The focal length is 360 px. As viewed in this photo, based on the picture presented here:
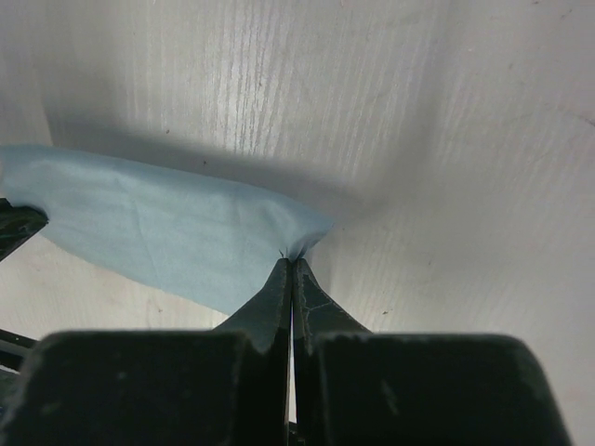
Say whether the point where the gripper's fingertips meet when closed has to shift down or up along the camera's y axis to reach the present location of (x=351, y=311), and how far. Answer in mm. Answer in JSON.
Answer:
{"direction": "down", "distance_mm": 26}

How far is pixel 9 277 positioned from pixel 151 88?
17.2 centimetres

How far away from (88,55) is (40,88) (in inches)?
1.29

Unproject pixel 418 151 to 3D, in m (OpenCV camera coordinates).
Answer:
(0.045, -0.027, 0.135)

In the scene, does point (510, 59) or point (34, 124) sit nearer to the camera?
point (510, 59)

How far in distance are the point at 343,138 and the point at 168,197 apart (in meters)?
0.074

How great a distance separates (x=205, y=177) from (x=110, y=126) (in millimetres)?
53

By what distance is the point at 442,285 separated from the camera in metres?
0.159

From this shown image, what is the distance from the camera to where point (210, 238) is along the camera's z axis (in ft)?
0.510

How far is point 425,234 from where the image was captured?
0.150 metres

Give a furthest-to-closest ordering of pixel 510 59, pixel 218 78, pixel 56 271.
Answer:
1. pixel 56 271
2. pixel 218 78
3. pixel 510 59

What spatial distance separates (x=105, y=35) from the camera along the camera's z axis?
0.466 ft

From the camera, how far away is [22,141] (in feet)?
0.576

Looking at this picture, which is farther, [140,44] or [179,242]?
[179,242]

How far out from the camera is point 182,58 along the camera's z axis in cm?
13.9

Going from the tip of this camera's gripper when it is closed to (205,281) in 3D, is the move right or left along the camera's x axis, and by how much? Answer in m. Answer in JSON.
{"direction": "left", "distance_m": 0.042}

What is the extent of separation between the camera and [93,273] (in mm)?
208

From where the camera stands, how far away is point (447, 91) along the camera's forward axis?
12.4cm

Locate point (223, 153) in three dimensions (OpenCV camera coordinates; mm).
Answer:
(-31, -30, 154)

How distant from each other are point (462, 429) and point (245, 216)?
12.0cm

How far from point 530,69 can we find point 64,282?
0.254 metres

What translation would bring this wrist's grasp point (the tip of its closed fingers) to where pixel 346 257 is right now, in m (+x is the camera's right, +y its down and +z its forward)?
(0.024, -0.002, 0.015)

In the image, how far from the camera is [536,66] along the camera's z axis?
11.5cm

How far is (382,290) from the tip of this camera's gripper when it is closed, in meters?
0.047

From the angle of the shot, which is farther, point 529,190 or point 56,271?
point 56,271

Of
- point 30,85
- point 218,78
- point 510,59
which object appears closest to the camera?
point 510,59

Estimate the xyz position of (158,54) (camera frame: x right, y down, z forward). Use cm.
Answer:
(-5.4, -6.6, 14.1)
